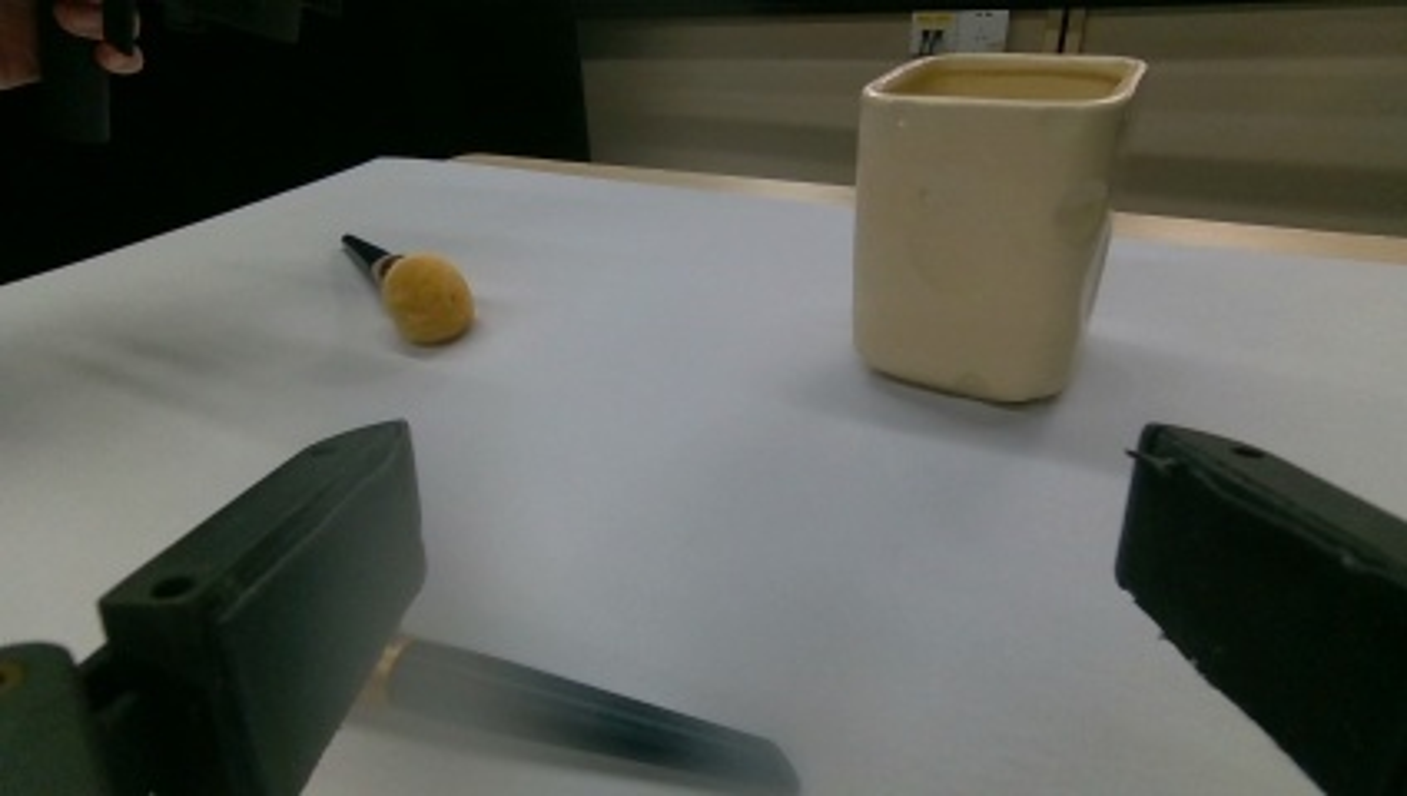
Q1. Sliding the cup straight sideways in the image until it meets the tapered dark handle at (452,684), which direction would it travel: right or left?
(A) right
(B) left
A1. B

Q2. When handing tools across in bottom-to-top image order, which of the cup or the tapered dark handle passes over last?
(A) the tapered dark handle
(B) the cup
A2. B

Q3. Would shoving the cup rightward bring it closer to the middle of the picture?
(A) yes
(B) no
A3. B

